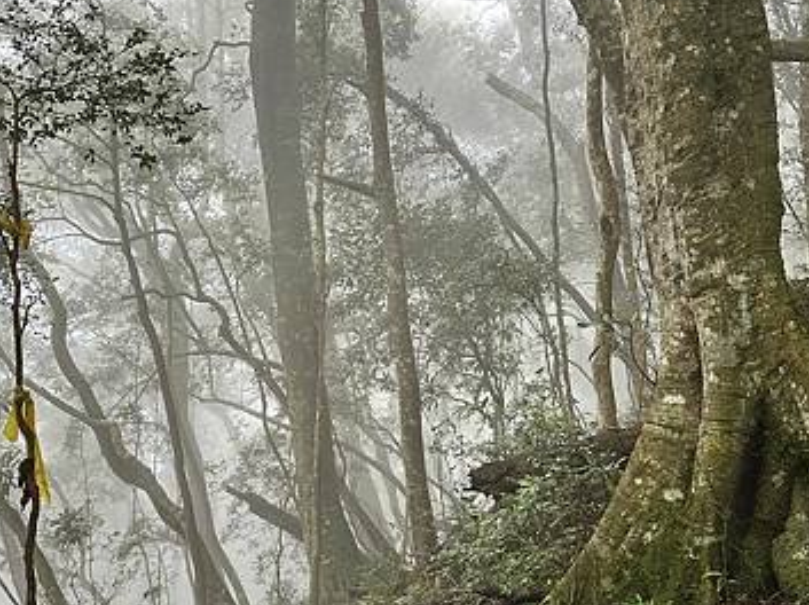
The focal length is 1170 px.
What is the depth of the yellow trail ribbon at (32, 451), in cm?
310.5
